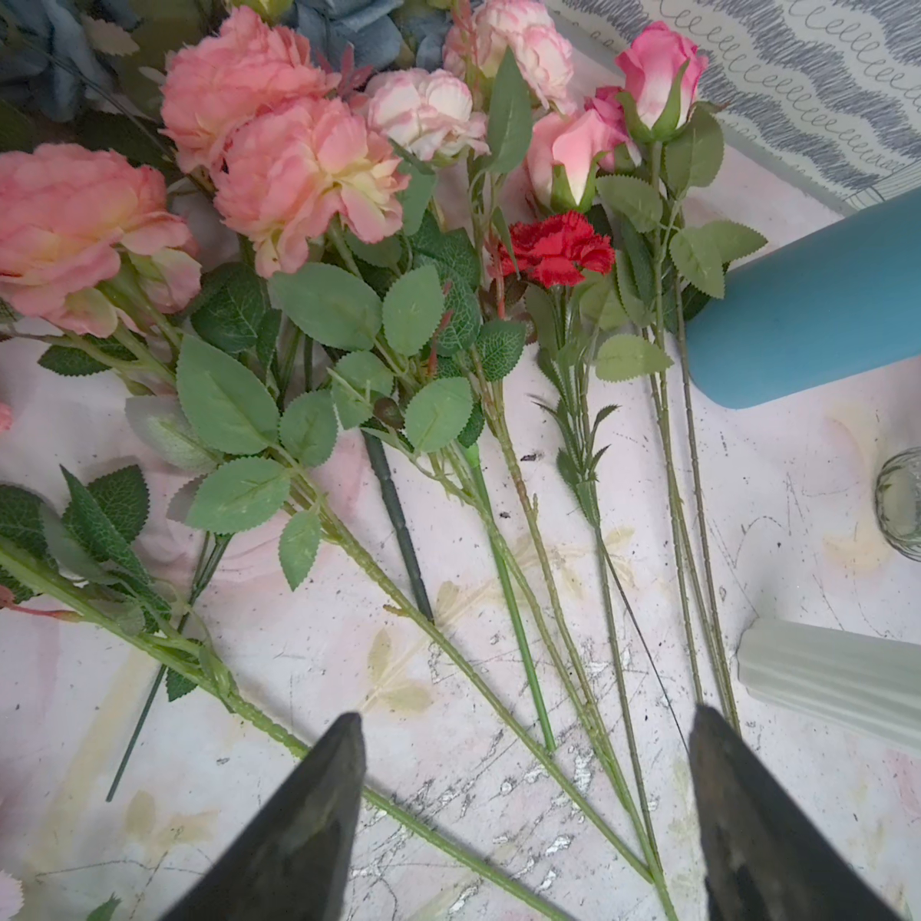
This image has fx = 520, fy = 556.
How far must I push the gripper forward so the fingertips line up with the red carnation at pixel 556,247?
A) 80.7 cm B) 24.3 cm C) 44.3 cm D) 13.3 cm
B
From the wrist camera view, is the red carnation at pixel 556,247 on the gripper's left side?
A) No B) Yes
A
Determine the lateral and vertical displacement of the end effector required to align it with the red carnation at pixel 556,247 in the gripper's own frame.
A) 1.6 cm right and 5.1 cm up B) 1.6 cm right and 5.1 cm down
A
